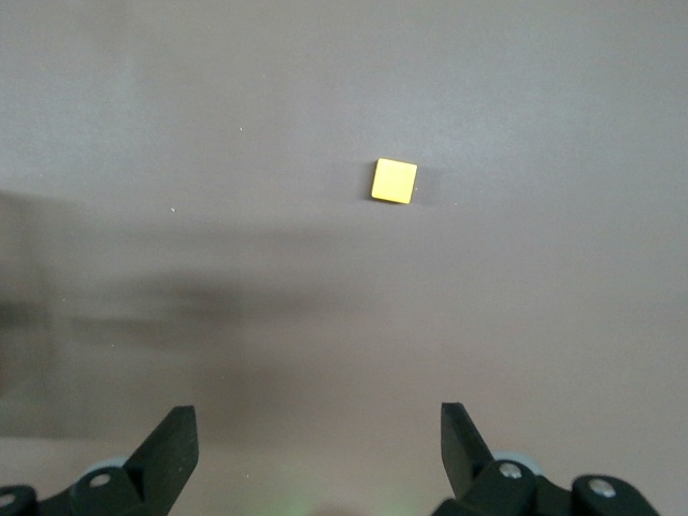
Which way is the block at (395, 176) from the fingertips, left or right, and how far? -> Right by 7.6 centimeters.
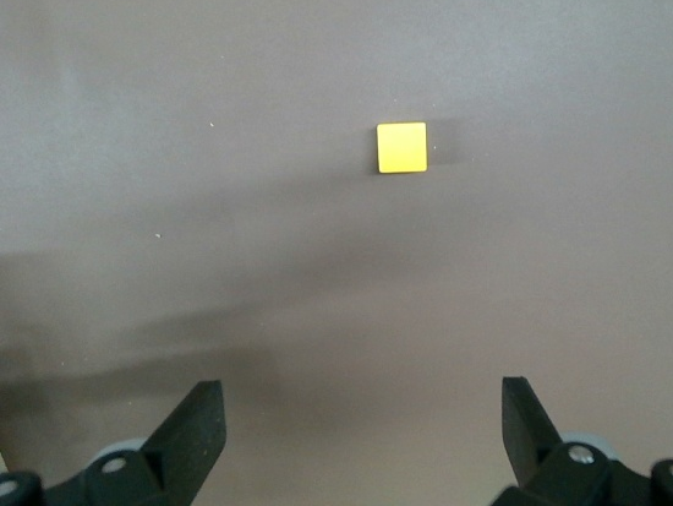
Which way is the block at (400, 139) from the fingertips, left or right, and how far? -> Right by 2.0 centimeters.
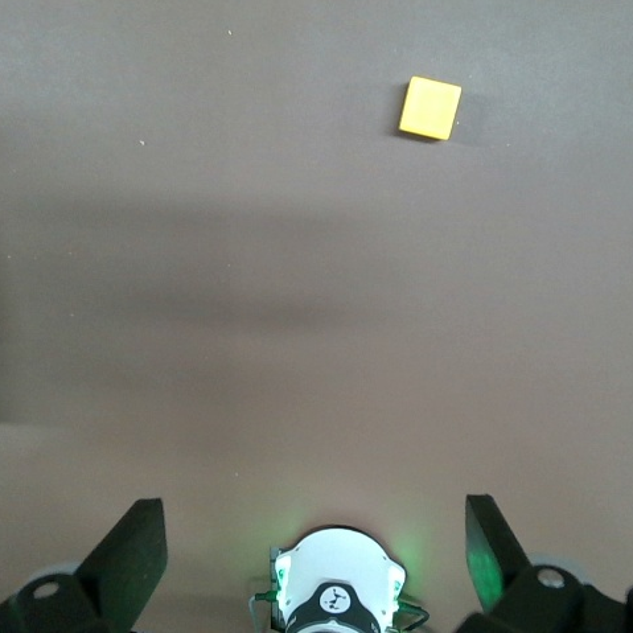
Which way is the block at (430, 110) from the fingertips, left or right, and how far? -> Right by 9.3 centimeters.
